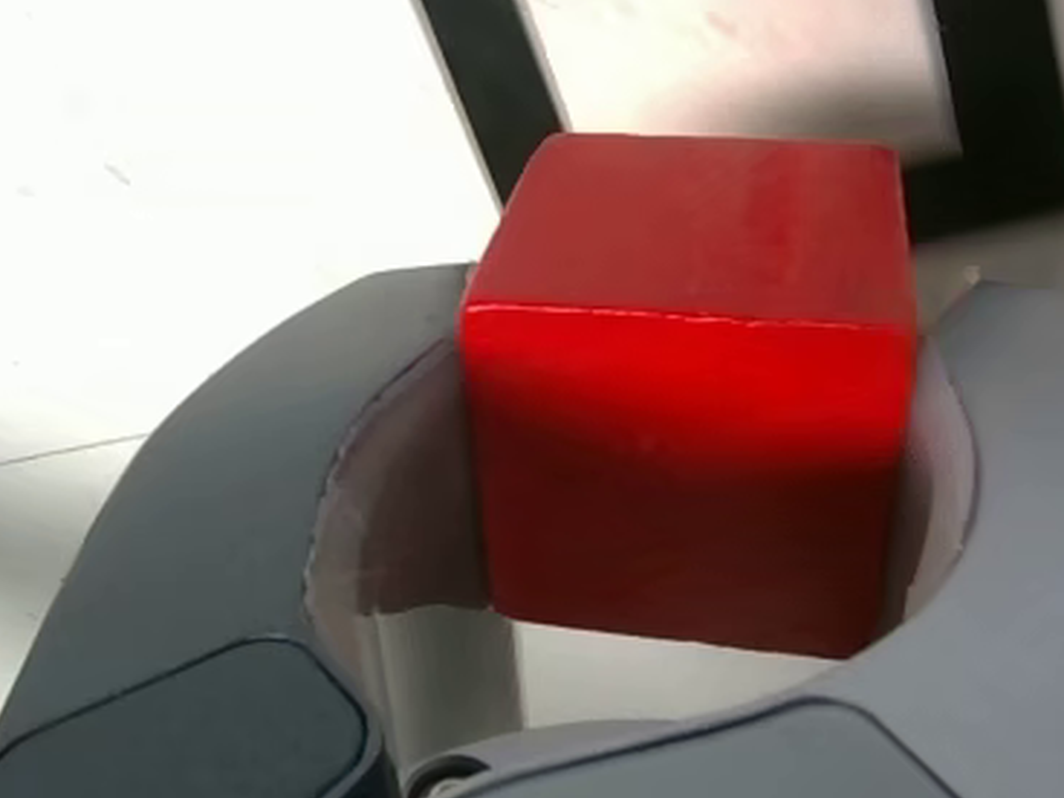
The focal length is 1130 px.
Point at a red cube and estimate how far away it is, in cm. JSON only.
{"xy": [689, 310], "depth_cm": 9.5}
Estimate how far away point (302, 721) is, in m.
0.070
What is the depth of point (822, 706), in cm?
6.2
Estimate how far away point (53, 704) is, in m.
0.073
